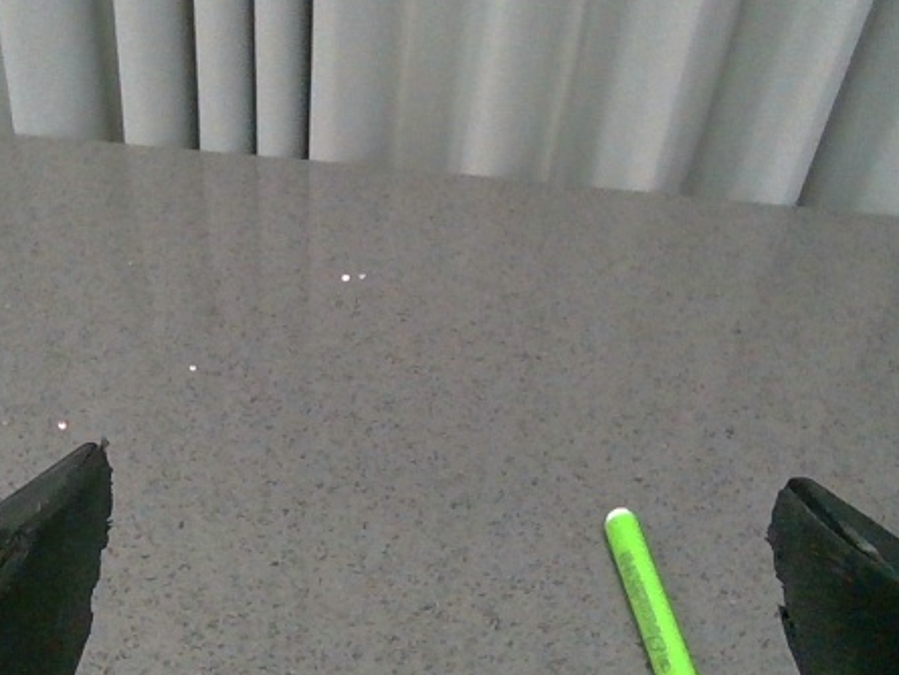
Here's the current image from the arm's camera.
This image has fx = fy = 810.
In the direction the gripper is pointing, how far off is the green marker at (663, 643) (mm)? 131
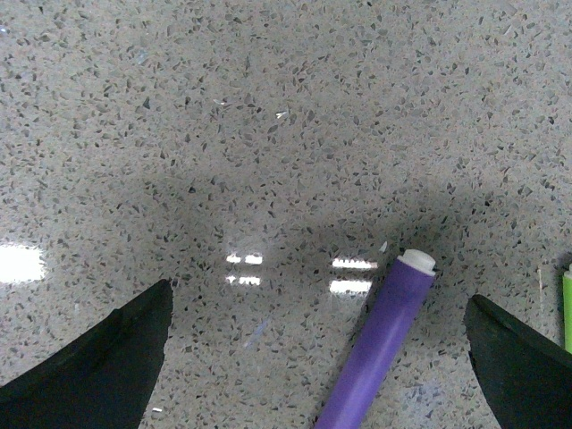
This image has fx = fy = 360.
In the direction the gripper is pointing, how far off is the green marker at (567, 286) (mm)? 28
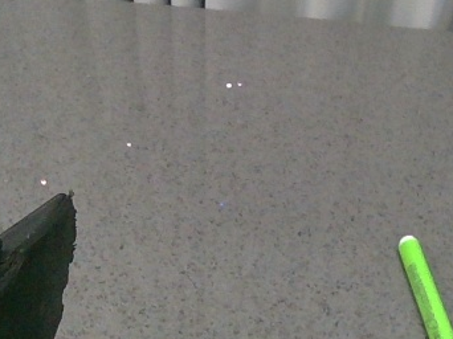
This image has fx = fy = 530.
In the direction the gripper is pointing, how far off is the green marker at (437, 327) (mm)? 130
